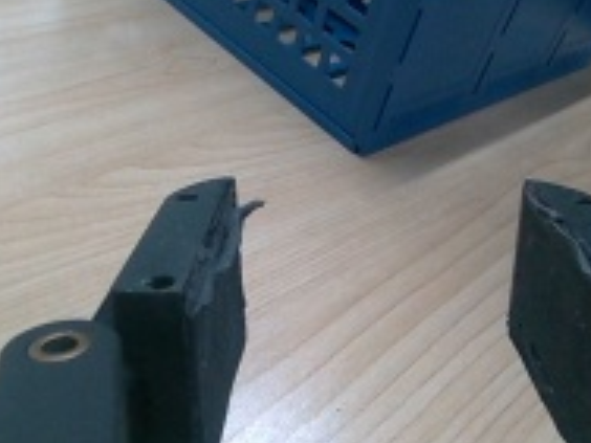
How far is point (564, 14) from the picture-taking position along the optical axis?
37.4 cm

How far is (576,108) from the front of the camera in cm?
41.4

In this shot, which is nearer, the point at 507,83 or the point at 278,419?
the point at 278,419

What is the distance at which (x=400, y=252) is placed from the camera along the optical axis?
10.89 inches

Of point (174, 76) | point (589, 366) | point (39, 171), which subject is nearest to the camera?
point (589, 366)

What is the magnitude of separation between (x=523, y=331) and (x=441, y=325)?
15.1 centimetres

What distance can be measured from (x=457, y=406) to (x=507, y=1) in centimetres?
19.5

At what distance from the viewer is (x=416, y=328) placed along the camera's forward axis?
248mm

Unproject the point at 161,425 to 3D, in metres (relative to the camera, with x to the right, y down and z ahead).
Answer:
(-0.016, 0.025, 0.082)

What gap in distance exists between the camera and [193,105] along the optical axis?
319 mm

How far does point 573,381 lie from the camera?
8.7cm

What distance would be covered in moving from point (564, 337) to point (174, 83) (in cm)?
26.9

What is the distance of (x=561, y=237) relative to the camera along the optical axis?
90mm

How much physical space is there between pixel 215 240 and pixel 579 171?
1.033ft

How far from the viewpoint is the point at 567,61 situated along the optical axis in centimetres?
42.7

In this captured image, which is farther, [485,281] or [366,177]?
[366,177]

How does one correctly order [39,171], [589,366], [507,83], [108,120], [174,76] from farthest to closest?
[507,83]
[174,76]
[108,120]
[39,171]
[589,366]

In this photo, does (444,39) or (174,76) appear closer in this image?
(444,39)

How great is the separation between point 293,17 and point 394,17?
0.196 feet

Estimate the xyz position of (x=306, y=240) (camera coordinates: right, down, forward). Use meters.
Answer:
(0.005, 0.008, 0.270)

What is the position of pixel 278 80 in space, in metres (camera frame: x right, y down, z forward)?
(-0.008, -0.070, 0.341)

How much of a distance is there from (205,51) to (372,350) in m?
0.193

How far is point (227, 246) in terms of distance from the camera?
0.316 ft
